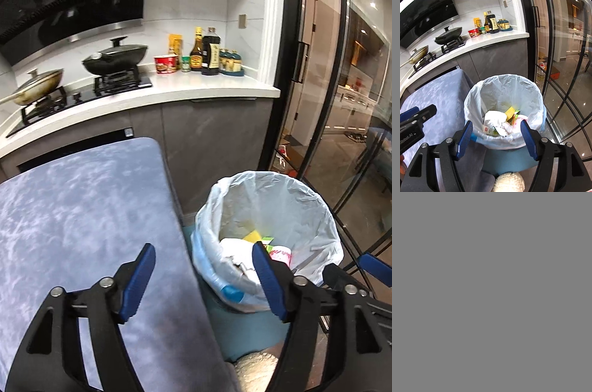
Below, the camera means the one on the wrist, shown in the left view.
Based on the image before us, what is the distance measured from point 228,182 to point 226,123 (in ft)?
1.681

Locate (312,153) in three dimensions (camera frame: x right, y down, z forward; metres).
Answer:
(0.488, -0.179, 0.655)

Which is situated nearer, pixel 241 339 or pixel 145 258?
pixel 145 258

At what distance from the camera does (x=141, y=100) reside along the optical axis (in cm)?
56.3

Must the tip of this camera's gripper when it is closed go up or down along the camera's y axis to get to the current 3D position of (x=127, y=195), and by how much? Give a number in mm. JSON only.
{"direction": "up", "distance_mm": 36}

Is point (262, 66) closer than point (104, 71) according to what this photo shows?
No

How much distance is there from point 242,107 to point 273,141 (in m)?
0.313

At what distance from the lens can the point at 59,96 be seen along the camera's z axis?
0.678m

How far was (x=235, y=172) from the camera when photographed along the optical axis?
0.988m

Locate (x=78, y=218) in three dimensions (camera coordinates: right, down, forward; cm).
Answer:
(-21.3, 4.1, 28.6)

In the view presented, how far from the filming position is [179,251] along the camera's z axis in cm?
25.3

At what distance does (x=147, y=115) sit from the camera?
2.048 feet

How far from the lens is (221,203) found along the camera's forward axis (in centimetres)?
32.7

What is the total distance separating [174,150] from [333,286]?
2.468ft

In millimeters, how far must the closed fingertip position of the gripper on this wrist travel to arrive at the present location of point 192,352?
148

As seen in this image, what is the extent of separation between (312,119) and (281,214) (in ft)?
5.978

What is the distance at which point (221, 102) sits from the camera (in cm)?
66.8

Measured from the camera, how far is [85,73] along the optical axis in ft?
2.599

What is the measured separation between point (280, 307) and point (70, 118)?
729 mm

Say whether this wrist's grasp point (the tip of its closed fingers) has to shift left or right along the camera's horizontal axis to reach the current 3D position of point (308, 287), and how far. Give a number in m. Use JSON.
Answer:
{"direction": "right", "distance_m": 0.046}

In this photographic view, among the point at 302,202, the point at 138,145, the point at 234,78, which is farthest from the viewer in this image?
the point at 234,78

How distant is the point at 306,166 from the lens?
27.52 inches

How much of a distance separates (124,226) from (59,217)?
15.1 centimetres

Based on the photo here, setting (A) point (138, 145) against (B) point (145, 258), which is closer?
(B) point (145, 258)

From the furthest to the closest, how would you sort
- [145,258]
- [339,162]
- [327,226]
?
[339,162] → [327,226] → [145,258]

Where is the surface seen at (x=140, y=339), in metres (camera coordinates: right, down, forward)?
(-0.069, 0.172, 0.165)

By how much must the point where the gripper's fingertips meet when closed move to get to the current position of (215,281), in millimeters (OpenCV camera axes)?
(22, 84, 108)
